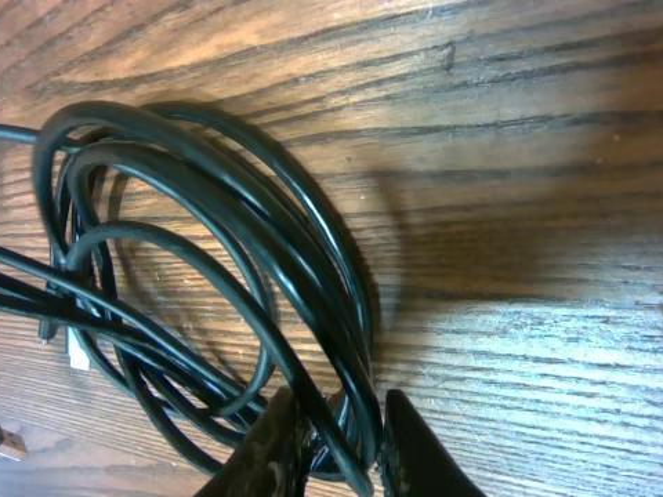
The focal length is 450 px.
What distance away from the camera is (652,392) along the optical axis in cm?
9.4

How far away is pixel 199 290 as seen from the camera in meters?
0.15

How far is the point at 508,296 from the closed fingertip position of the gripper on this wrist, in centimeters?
4.4

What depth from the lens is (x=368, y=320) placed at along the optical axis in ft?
0.38

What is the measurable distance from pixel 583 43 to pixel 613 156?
0.02 metres

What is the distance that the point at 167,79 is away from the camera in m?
0.12

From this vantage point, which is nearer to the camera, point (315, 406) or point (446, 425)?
point (315, 406)

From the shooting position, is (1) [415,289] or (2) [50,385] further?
(2) [50,385]

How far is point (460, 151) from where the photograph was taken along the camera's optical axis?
93 mm

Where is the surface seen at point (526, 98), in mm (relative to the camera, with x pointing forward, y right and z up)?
(83, 37, 29)

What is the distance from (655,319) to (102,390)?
0.21m

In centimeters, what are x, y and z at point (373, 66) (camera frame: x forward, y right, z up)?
(9.4, 0.9, 3.9)

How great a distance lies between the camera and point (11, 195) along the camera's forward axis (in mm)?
179

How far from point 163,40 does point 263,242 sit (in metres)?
0.07

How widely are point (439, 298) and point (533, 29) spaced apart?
0.201ft

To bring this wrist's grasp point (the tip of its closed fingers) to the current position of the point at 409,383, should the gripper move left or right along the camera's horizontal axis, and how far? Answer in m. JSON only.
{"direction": "right", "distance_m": 0.018}

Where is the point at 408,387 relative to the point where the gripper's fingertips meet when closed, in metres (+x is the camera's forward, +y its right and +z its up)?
(0.031, 0.017, -0.005)

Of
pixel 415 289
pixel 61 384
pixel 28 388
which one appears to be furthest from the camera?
pixel 28 388

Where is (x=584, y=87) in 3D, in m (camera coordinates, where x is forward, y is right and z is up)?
(0.078, 0.046, 0.029)

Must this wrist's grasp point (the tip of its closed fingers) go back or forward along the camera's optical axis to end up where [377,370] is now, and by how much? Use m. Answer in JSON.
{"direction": "forward", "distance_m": 0.033}

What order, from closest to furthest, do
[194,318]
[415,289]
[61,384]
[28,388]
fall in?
[415,289]
[194,318]
[61,384]
[28,388]

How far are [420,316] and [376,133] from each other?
0.155ft

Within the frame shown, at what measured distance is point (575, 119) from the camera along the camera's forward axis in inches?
3.19

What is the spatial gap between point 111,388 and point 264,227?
0.15 meters

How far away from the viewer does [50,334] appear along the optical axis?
0.20m

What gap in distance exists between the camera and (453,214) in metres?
0.10

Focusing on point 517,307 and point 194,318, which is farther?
point 194,318
